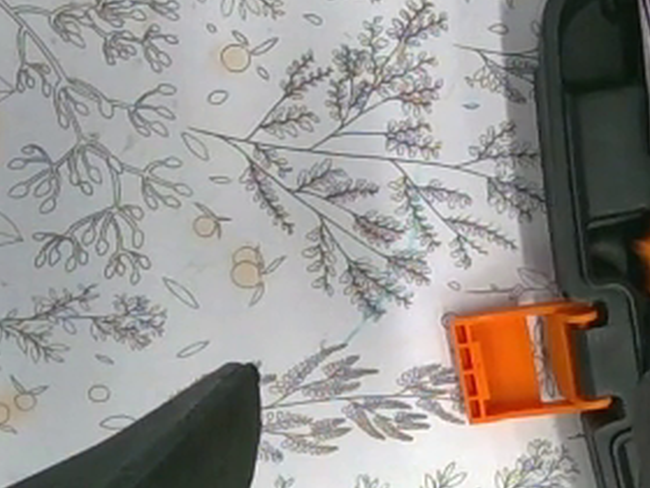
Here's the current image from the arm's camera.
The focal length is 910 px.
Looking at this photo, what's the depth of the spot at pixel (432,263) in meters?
Around 0.300m.
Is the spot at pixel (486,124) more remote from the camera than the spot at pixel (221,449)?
Yes.
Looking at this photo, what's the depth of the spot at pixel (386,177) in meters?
It's roughly 0.298m from the lens.
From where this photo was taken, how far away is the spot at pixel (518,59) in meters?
About 0.296m.
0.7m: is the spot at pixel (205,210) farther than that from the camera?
No.
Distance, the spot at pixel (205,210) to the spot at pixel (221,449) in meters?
0.175m
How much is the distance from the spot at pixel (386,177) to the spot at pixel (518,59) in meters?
Straight line: 0.059m.
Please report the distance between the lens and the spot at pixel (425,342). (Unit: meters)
Estimated at 0.302m.
